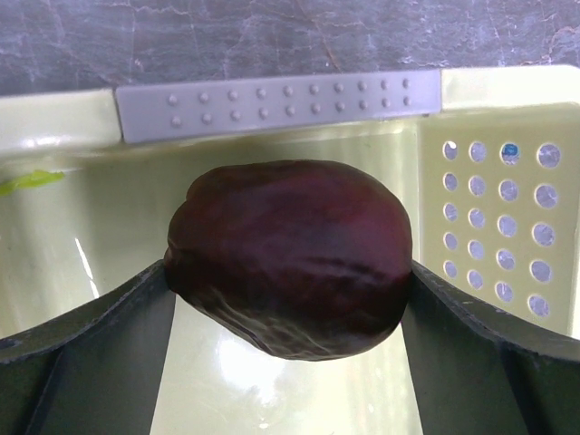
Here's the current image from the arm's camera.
Q1. What's the distance to the grey strip at pixel 279,104 from the camera position?
(A) 13 cm (B) 9 cm
A1. B

Q2. From the camera's viewpoint, is the basket at pixel 501,208 closer in than the surface at 314,87?
(A) No (B) Yes
A2. A

Q3. How long would a straight line from the grey strip at pixel 279,104 to the surface at 170,19 be?
(A) 9 cm (B) 14 cm
A3. A

Q4. Depth reading at the surface at 372,167?
(A) 19 cm (B) 27 cm (C) 13 cm
A4. A

